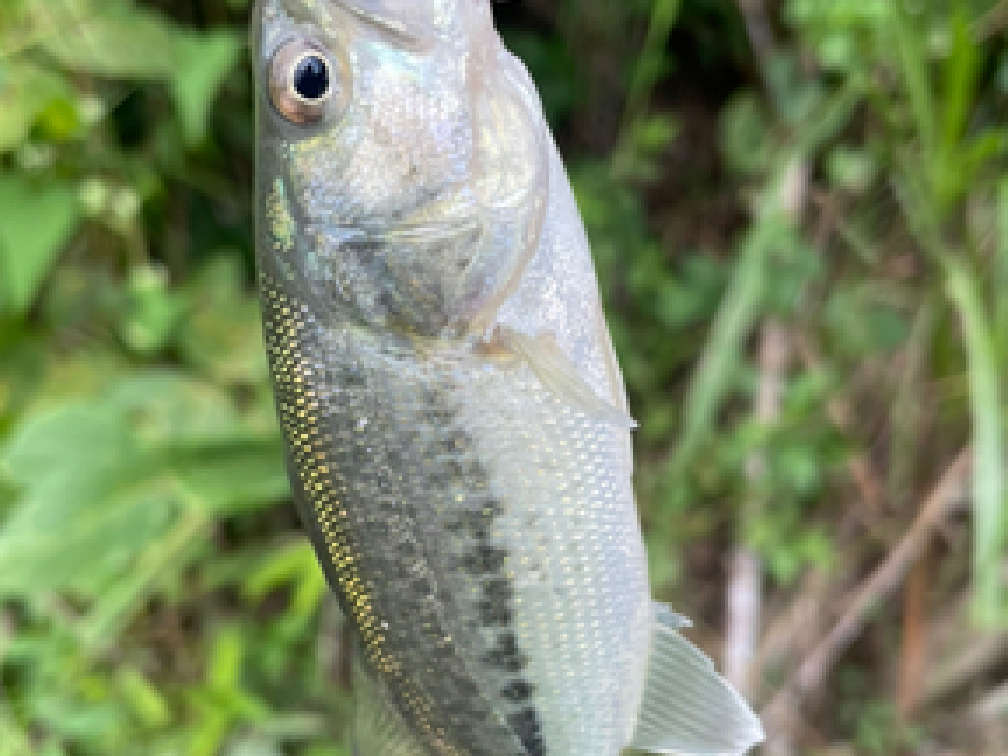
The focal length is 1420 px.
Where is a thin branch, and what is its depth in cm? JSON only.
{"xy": [873, 593], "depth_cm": 42.5}
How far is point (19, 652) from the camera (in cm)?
44.5
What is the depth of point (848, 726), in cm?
46.5
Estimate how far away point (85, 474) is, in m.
0.366
